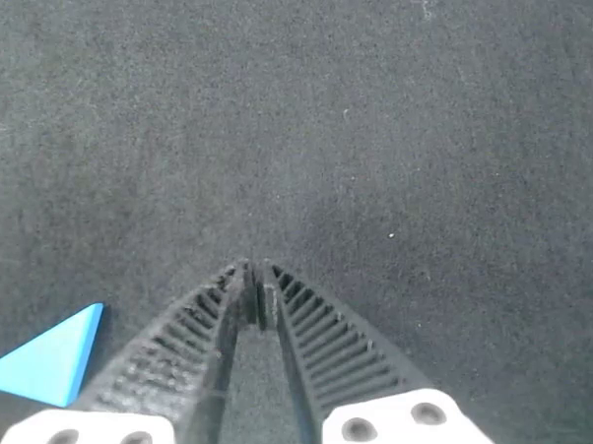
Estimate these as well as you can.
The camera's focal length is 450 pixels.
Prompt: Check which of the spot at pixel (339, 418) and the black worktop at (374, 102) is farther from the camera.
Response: That's the black worktop at (374, 102).

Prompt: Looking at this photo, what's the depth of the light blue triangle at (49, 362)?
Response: Estimated at 0.147 meters.

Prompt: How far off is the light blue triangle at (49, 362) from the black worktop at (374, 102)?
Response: Somewhere around 0.141 meters.

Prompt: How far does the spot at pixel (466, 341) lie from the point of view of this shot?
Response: Approximately 0.152 meters.

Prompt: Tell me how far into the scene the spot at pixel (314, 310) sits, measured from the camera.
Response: Around 0.110 meters.

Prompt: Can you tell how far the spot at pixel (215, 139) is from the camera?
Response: 0.159 meters from the camera.

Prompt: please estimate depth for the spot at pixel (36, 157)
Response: 0.161 meters from the camera.

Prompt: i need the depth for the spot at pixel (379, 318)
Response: It's 0.153 meters away.

